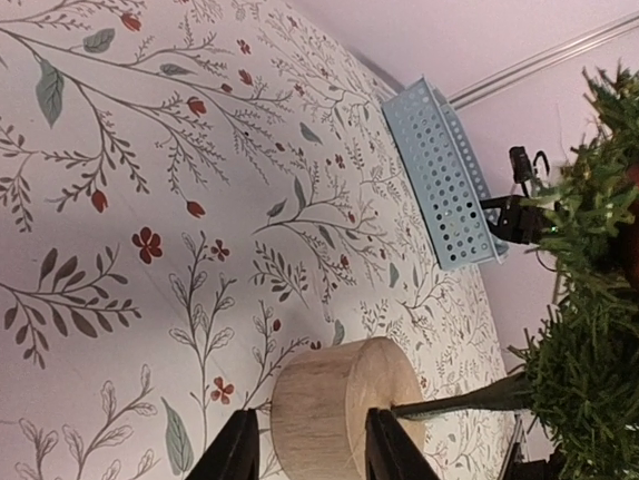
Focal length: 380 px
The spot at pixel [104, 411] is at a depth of 12.2 centimetres.
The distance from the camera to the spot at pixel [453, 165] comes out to 49.1 centimetres.
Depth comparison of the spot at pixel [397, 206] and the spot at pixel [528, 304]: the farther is the spot at pixel [528, 304].
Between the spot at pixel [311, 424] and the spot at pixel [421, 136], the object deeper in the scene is the spot at pixel [421, 136].
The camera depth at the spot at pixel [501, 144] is 78.2 centimetres.
